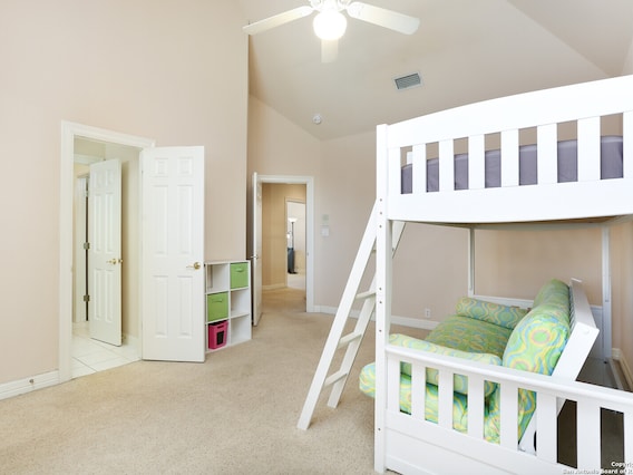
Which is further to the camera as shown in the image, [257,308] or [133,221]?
[257,308]

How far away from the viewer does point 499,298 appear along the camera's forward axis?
321cm

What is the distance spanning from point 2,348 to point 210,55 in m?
3.27

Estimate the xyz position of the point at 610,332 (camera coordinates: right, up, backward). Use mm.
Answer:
(2143, -698, -2583)

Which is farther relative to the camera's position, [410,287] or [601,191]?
[410,287]

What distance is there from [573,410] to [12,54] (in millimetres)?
4513

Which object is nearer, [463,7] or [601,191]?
[601,191]

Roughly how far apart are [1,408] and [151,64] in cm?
301

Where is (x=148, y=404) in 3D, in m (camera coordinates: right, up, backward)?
(-1.14, -1.13, -2.25)

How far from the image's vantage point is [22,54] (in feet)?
7.75

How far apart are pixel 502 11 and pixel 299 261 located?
26.6 feet

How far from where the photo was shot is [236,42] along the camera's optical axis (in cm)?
393

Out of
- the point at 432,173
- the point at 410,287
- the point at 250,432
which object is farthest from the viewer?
the point at 410,287

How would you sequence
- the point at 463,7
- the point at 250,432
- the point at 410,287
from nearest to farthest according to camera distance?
1. the point at 250,432
2. the point at 463,7
3. the point at 410,287

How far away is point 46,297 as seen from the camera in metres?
2.51

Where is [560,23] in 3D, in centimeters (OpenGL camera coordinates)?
(193, 170, -278)

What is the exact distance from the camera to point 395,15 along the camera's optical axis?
2096 millimetres

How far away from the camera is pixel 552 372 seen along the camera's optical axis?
1334mm

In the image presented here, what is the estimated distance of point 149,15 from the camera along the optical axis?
3144 mm

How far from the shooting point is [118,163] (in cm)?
340

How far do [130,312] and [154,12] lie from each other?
302cm

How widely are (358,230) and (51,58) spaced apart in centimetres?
374

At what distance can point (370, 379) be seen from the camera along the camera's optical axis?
174 cm
